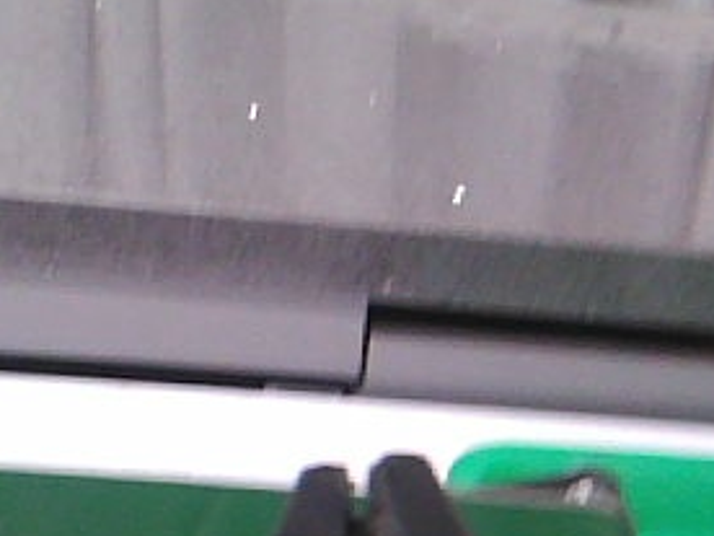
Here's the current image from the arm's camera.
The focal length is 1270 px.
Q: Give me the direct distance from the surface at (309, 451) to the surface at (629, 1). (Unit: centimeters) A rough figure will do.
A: around 75cm
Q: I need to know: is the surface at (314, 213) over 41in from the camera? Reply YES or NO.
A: NO
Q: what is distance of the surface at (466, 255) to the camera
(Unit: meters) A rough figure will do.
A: around 0.60m
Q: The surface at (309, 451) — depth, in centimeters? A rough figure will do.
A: around 59cm
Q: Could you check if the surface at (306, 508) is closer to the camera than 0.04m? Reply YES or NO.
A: NO
